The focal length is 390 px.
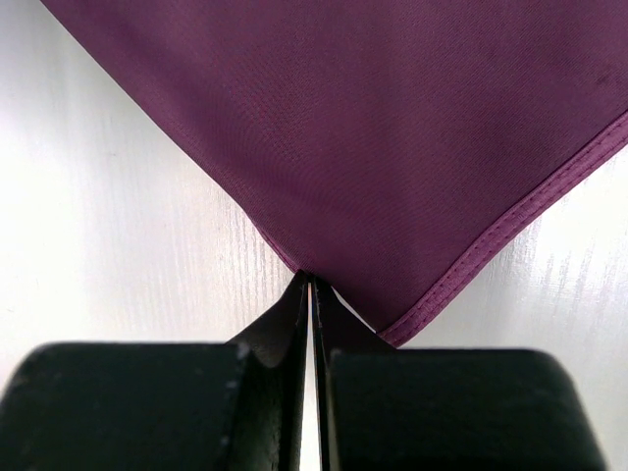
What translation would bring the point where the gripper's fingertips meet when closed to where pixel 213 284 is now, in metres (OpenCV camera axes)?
(-0.042, 0.004, 0.019)

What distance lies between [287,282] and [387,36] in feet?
0.315

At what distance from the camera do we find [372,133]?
0.431 ft

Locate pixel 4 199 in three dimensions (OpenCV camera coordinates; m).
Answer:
(-0.157, -0.018, 0.192)

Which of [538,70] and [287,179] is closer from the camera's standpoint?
[538,70]

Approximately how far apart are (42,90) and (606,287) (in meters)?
0.235

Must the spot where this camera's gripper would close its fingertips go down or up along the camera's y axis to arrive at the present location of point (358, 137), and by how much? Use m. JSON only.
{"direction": "up", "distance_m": 0.051}

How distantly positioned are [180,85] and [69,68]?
0.196 ft

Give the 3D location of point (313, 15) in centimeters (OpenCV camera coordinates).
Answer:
(-0.1, -7.2, 12.5)

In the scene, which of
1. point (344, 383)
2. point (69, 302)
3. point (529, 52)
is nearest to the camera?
point (344, 383)

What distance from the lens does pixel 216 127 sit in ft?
0.469

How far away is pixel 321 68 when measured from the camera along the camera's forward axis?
0.425 ft

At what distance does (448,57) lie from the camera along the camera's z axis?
11.9 centimetres

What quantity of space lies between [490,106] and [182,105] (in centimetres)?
10.8

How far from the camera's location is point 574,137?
116 millimetres

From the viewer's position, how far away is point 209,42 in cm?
13.4

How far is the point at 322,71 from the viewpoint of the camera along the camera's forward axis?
13.0cm

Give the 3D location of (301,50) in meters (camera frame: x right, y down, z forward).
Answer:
(-0.005, -0.062, 0.129)

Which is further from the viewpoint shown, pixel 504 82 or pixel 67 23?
pixel 67 23

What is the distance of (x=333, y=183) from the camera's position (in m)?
0.138

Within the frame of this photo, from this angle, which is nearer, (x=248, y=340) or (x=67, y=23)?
(x=248, y=340)

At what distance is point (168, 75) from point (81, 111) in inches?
2.06

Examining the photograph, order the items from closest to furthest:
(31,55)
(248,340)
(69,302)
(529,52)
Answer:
(248,340) < (529,52) < (31,55) < (69,302)

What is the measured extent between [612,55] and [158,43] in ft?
0.481

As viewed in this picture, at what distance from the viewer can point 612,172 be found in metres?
0.116

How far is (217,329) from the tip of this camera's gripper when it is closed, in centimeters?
5.4

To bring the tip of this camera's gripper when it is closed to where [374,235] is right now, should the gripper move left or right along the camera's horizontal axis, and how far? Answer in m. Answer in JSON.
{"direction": "right", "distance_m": 0.024}
